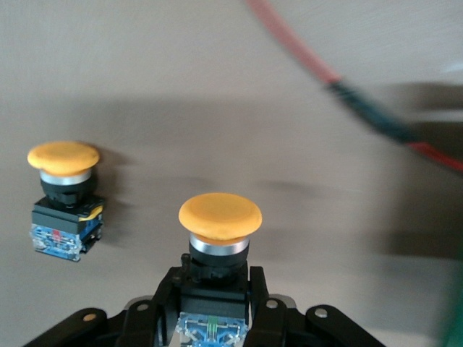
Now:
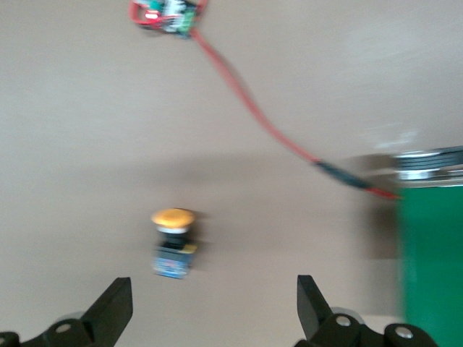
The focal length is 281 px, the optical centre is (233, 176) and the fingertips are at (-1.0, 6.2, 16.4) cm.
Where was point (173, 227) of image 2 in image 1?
[58, 173]
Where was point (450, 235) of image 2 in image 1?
out of view
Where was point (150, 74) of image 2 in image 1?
out of view
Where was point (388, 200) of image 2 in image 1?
[444, 170]
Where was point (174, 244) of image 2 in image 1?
[59, 202]
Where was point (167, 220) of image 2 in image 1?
[48, 161]
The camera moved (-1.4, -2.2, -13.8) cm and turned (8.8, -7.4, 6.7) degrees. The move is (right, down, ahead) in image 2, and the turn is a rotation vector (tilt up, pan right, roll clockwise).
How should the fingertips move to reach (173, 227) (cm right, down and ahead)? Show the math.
Same point in image 1: (58, 173)
Lens distortion: small
With the camera's turn undone = (58, 173) rotated by (-8.8, 7.4, -6.7) degrees = (106, 233)
Parallax in x = 106 − 173 = -67 px
Pixels from centre = 106 − 233 = -127 px
Depth = (focal length × move right − pixels from centre × move ahead) ÷ parallax = (281 × (-1.4) − (-127) × (-13.8)) ÷ (-67) = (-393.4 − 1752.6) ÷ (-67) = -2146 ÷ (-67) = 32.0 cm
Right of the camera = (x − centre x) × depth ÷ focal length = (173 − 233) × 32.0 ÷ 281 = -6.8 cm
Down from the camera = (y − centre y) × depth ÷ focal length = (227 − 176) × 32.0 ÷ 281 = 5.8 cm
From the fingertips = (right, down, depth) − fingertips = (-6.8, 5.8, 32.0) − (-1.0, 6.2, 16.4) = (-5.8, -0.4, 15.6) cm
Between the fingers? no
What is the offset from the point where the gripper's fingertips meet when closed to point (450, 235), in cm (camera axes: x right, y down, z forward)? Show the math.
Same point in image 1: out of view, so can't triangulate
Depth ≈ 22.3 cm
Right of the camera ≈ 17.4 cm
Down from the camera ≈ 4.7 cm
From the fingertips = (right, down, depth) − fingertips = (17.4, 4.7, 22.3) − (-1.0, 6.2, 16.4) = (18.4, -1.5, 5.9) cm
Between the fingers? no
